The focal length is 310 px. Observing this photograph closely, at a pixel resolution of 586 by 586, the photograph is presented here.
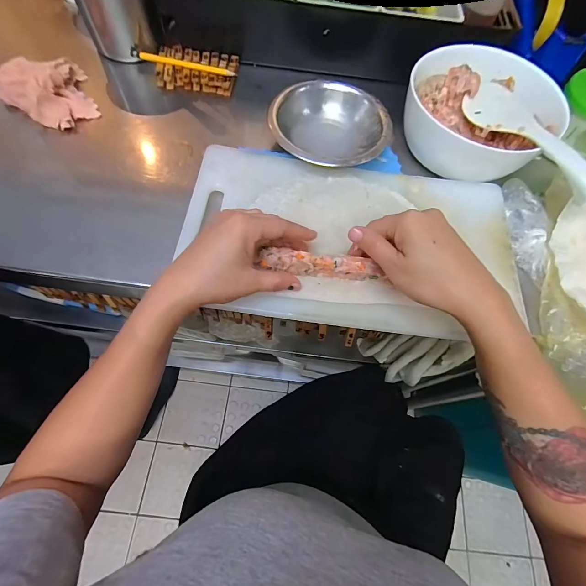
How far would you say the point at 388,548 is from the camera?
22.2 cm

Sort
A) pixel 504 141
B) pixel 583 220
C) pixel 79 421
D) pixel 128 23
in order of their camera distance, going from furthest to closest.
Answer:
1. pixel 128 23
2. pixel 504 141
3. pixel 583 220
4. pixel 79 421

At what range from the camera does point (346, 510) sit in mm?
339

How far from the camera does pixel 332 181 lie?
15.12 inches

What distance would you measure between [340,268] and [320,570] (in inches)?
9.45

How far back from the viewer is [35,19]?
2.673 feet

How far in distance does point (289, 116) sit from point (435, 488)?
2.052 ft

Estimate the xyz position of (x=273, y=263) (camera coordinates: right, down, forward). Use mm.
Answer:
(-20, -29, 311)

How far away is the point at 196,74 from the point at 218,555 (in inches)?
21.54

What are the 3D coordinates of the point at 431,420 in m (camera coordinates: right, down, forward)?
(0.262, 0.242, 0.574)

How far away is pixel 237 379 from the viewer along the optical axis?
1082 mm

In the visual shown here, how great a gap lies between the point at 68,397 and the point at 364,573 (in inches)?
10.76

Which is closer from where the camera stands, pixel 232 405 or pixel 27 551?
pixel 27 551

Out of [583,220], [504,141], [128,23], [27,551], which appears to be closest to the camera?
[27,551]

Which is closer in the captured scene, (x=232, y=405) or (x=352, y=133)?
(x=352, y=133)

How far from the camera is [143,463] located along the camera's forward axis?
950 mm

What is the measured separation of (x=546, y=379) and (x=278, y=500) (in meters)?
0.23

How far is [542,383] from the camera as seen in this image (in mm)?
238

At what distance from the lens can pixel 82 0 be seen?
41.6cm

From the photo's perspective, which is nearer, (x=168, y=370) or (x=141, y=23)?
(x=141, y=23)

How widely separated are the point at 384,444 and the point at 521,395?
1.251ft

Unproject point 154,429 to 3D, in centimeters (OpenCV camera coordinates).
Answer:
(-45.6, 45.1, 99.7)

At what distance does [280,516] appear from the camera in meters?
0.21
